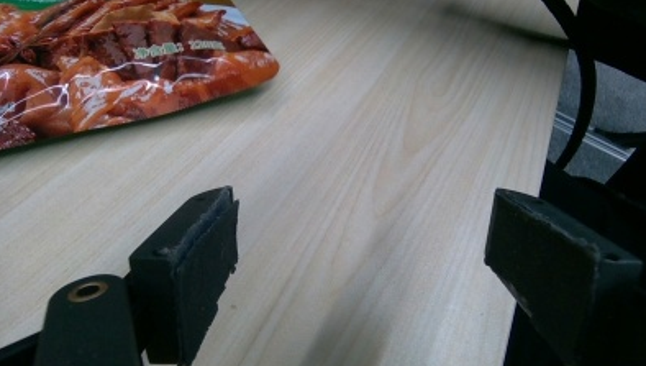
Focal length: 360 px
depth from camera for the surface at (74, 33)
Around 16.4 centimetres
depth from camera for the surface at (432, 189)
Around 17.2 centimetres
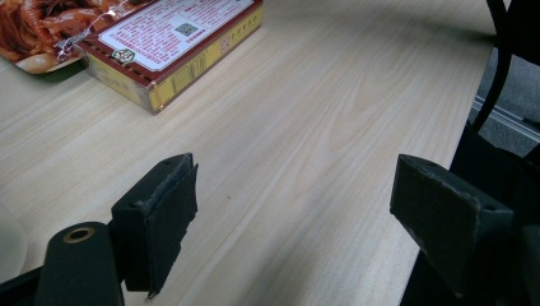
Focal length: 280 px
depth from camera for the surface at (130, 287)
Around 6.9 centimetres
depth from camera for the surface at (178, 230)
Around 8.2 centimetres
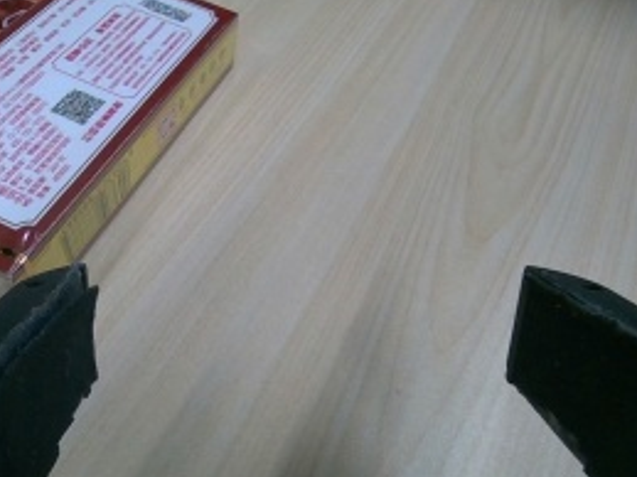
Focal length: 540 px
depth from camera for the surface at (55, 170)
Around 13.3 centimetres
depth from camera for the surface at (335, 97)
Around 20.4 centimetres
